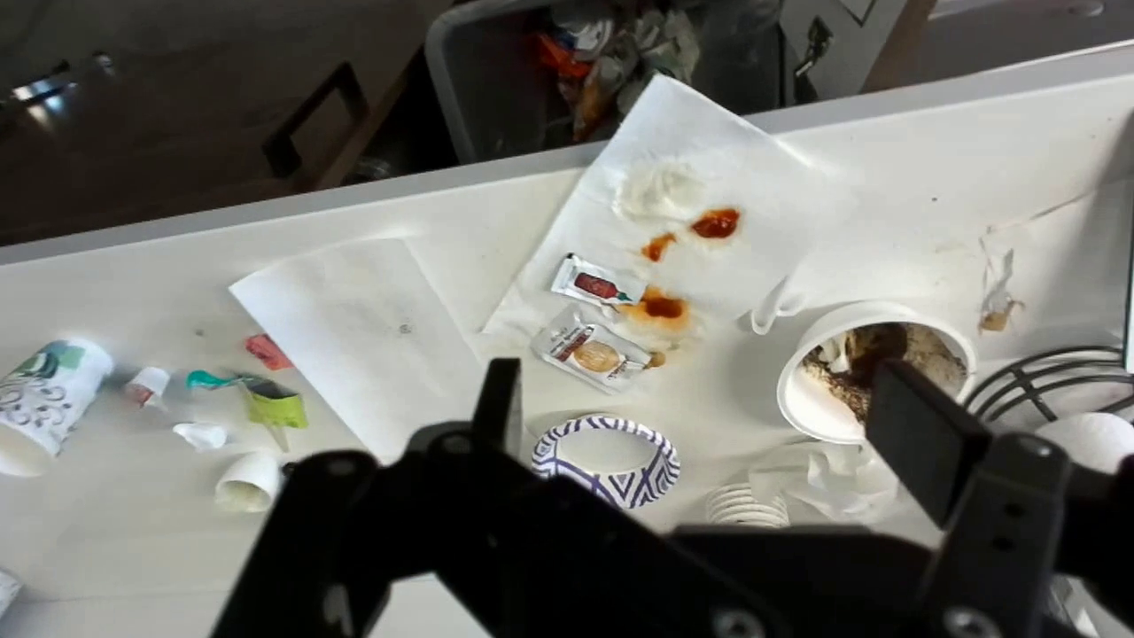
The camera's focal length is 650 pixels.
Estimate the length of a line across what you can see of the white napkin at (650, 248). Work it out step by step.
Physical span ≈ 17.9 cm
Opposite edges: (569, 195), (746, 311)
Span in the image = √((746 − 569)² + (311 − 195)²) = 212 px
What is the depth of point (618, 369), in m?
0.605
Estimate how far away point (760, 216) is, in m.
0.493
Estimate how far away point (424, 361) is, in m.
0.622
